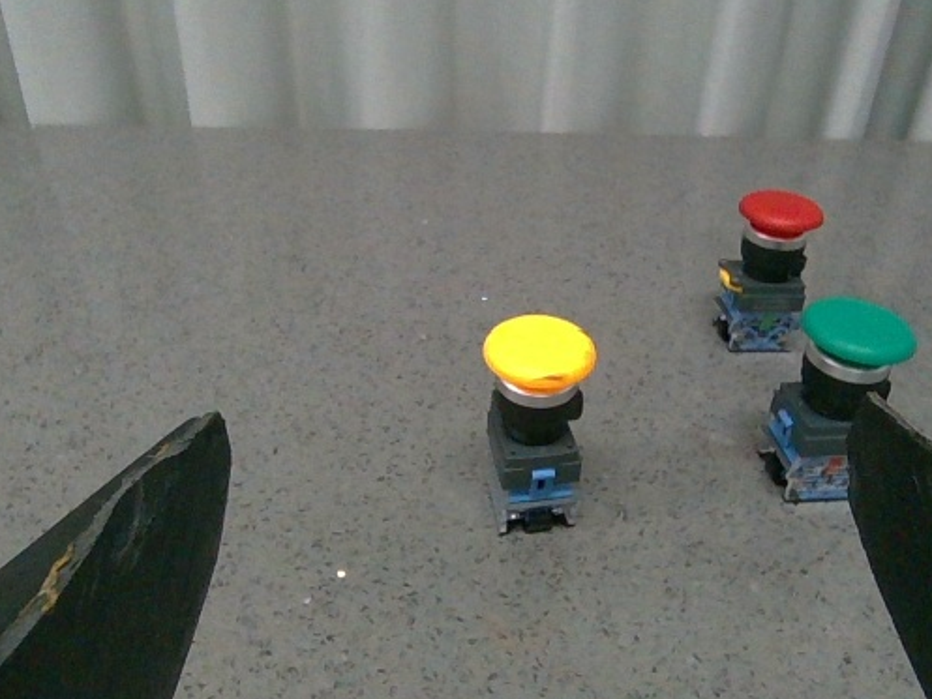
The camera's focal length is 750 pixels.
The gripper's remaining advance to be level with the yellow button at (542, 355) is 0.127 metres.
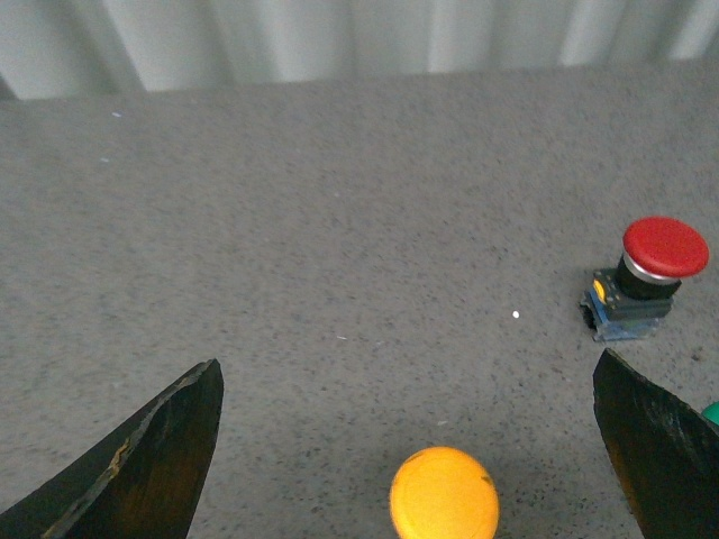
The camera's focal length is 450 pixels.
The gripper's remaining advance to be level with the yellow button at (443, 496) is 0.020 metres.
